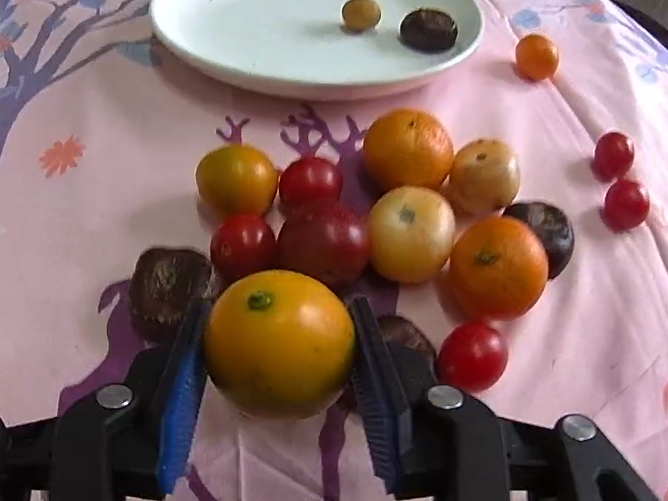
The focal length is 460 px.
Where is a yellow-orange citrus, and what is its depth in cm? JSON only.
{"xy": [279, 344], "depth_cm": 9.5}
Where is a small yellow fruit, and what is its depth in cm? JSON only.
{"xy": [361, 15], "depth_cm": 32.7}
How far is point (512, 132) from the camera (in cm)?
27.2
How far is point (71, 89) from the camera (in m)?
0.304
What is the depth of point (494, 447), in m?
0.062
